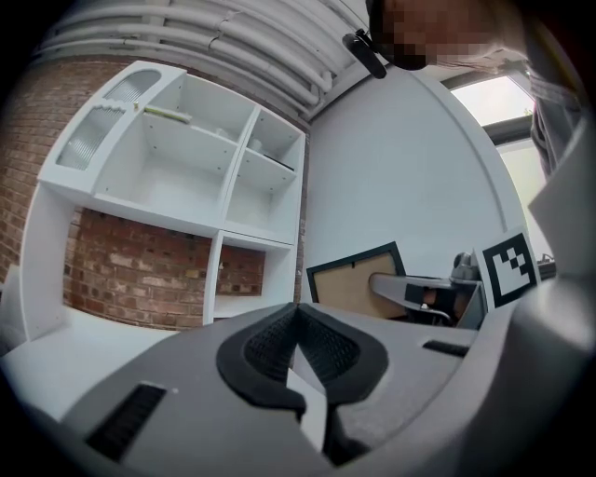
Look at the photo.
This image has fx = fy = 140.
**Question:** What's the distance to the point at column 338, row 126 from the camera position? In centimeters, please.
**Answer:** 99.3 centimeters

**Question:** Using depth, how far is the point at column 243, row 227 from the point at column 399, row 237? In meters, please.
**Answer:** 0.635 meters

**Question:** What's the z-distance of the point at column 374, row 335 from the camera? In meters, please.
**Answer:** 0.057 meters

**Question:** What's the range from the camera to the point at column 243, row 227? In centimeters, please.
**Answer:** 43.9 centimeters

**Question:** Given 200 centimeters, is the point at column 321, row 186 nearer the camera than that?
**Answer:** yes

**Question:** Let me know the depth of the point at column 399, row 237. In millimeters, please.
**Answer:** 544 millimeters

